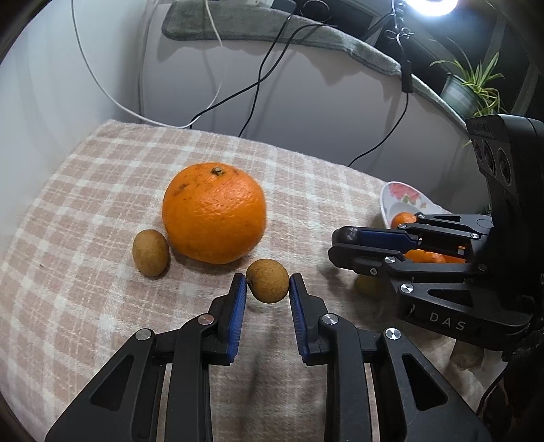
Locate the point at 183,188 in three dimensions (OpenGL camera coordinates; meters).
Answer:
(-0.051, 0.023, -0.116)

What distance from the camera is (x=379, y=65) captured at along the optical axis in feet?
0.84

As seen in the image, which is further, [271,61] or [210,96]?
[210,96]

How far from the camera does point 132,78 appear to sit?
9.89 inches

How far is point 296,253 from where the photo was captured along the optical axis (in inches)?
6.75

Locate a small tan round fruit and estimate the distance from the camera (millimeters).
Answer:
(267, 281), 111 millimeters

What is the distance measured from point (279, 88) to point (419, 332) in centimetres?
42.0

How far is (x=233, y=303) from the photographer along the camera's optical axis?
0.298ft

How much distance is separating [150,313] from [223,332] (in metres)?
0.07

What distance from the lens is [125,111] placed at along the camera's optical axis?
0.28 metres

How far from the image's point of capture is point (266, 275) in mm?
113

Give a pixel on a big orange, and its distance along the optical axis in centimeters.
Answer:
[214,213], 11.3 centimeters

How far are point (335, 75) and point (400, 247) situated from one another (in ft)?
1.09

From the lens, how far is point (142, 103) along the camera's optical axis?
321mm

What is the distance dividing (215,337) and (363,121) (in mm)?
449

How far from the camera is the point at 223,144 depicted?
0.23 m

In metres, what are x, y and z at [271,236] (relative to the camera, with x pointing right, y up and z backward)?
(0.002, -0.009, -0.175)

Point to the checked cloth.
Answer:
[84, 204]

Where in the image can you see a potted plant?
(471,87)

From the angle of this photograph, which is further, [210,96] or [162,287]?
[210,96]

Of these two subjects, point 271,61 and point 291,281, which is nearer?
point 291,281
